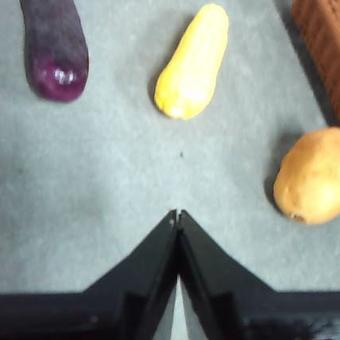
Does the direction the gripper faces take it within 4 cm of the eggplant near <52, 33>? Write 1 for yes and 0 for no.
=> 0
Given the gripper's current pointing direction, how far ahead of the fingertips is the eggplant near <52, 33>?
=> 5 in
